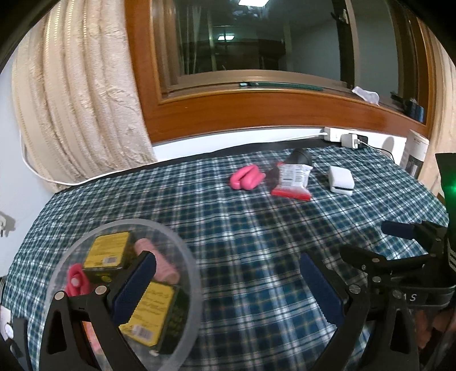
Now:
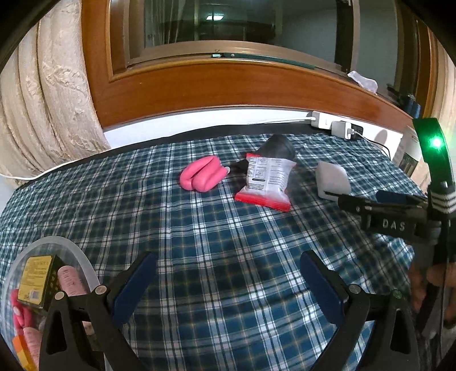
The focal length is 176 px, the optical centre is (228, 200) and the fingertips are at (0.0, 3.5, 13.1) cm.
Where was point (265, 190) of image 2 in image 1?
[293, 185]
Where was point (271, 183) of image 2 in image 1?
[296, 181]
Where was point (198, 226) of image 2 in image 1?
[248, 211]
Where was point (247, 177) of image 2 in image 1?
[279, 178]
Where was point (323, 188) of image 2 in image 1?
[334, 184]
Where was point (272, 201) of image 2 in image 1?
[297, 194]
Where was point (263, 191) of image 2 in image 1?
[291, 187]
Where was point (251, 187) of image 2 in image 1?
[283, 184]
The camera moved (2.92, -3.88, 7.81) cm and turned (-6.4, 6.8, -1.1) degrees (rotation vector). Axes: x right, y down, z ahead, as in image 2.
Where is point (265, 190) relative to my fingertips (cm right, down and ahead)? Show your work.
Same point in image 1: (293, 185)
Lens distortion: small
With the camera's turn undone = (293, 185) rotated by (6.4, -6.8, 1.1) degrees = (271, 167)
Shift in y = 167 − 190 = -23 px
Pixels from centre = 167 − 200 = -33 px
Depth = (focal length × move down − pixels from centre × move ahead) ÷ shift = (176 × (-3.88) − (-33) × 7.81) ÷ (-23) = (-682.88 − (-257.73)) ÷ (-23) = -425.15 ÷ (-23) = 18.5 cm
Right of the camera = (x − centre x) × depth ÷ focal length = (265 − 228) × 18.5 ÷ 176 = 3.9 cm
Down from the camera = (y − centre y) × depth ÷ focal length = (190 − 200) × 18.5 ÷ 176 = -1.1 cm
Offset = (right, down, depth) − fingertips = (3.9, -1.1, 18.5) − (0.0, 3.5, 13.1) = (3.9, -4.6, 5.4) cm
Would the fingertips close on that exact spot? no
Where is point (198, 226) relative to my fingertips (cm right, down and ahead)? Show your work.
Same point in image 1: (248, 211)
Lens distortion: small
With the camera's turn undone = (248, 211) rotated by (6.4, -6.8, 1.1) degrees = (227, 191)
Shift in y = 191 − 226 = -35 px
Pixels from centre = 191 − 200 = -9 px
Depth = (focal length × move down − pixels from centre × move ahead) ÷ shift = (176 × (-3.88) − (-9) × 7.81) ÷ (-35) = (-682.88 − (-70.29)) ÷ (-35) = -612.59 ÷ (-35) = 17.5 cm
Right of the camera = (x − centre x) × depth ÷ focal length = (198 − 228) × 17.5 ÷ 176 = -3.0 cm
Down from the camera = (y − centre y) × depth ÷ focal length = (226 − 200) × 17.5 ÷ 176 = 2.6 cm
Offset = (right, down, depth) − fingertips = (-3.0, 2.6, 17.5) − (0.0, 3.5, 13.1) = (-3.0, -0.9, 4.4) cm
Would the fingertips close on that exact spot? no
